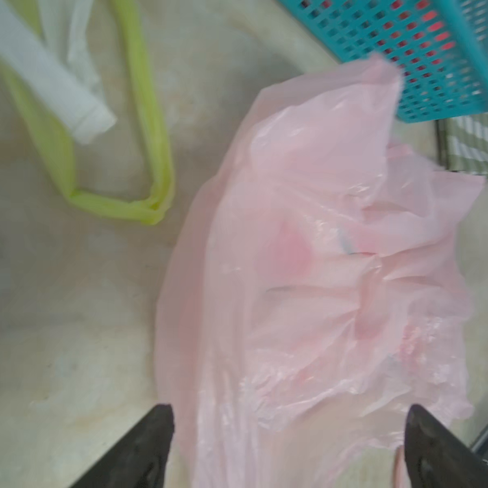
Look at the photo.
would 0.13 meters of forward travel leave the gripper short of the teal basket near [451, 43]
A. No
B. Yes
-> B.
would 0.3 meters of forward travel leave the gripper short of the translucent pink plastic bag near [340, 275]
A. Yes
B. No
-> B.
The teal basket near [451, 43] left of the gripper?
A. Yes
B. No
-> B.
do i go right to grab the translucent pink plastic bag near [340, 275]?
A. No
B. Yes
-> B.
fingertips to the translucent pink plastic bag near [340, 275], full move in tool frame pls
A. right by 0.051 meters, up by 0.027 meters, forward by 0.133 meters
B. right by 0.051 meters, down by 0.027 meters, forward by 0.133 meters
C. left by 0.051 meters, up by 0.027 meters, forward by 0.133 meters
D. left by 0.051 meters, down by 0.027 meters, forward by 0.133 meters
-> B.
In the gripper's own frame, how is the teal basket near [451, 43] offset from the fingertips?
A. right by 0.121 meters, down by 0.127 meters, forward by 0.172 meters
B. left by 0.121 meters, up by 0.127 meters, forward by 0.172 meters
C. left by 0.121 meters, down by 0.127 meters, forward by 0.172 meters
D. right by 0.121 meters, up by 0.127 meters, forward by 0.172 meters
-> D.
